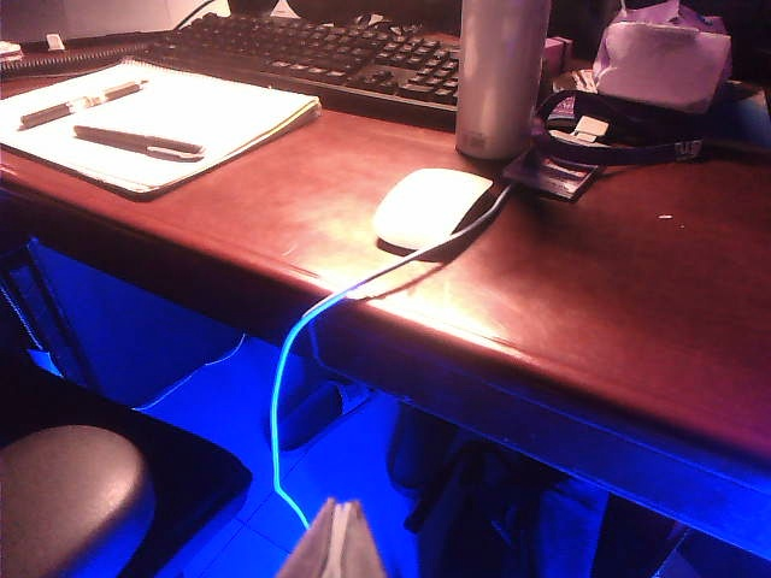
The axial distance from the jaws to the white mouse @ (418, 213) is 28.0 cm.
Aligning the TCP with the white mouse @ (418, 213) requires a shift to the right.
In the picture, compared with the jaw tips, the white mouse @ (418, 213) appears higher.
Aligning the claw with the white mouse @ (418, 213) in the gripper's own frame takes 2.2 cm right and 5.3 cm down.
